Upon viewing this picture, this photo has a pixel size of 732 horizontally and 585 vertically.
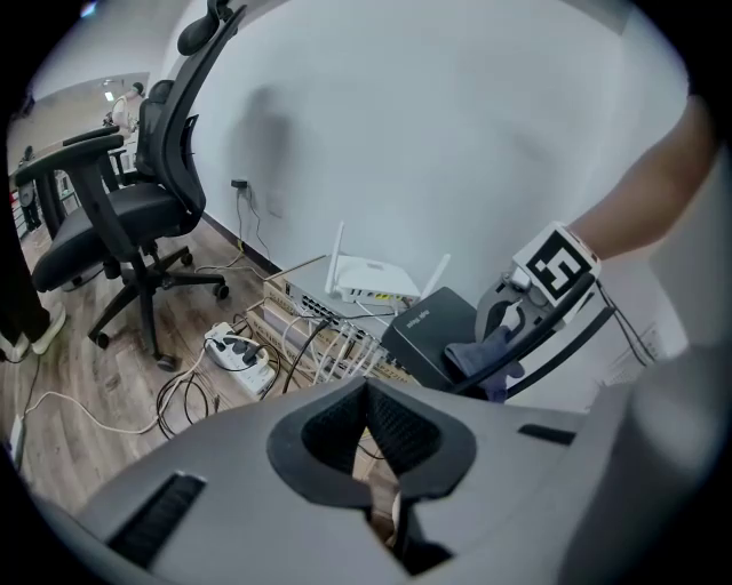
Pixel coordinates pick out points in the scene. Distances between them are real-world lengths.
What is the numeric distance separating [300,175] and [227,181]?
2.020 ft

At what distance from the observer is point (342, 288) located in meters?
0.291

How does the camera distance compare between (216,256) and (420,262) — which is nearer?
(420,262)

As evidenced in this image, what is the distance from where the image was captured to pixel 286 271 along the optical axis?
0.408 meters

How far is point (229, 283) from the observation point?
0.708 meters

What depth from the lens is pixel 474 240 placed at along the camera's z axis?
367 millimetres

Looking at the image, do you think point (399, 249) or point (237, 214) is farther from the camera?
point (237, 214)

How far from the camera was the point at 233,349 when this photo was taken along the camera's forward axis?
371 mm

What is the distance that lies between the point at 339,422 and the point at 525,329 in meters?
0.242

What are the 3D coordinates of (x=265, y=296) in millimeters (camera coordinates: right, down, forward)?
(-235, 9, 374)

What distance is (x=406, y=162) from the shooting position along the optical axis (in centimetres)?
35.1

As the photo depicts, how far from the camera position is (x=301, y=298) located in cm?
31.2

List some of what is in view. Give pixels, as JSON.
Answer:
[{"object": "office chair", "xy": [126, 218]}]

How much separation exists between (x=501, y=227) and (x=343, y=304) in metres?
0.390

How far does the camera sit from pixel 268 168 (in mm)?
538

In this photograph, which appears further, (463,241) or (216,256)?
(216,256)

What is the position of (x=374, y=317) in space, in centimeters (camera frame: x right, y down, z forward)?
(1.6, 4.3, 30.1)

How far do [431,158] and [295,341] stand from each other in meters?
0.525
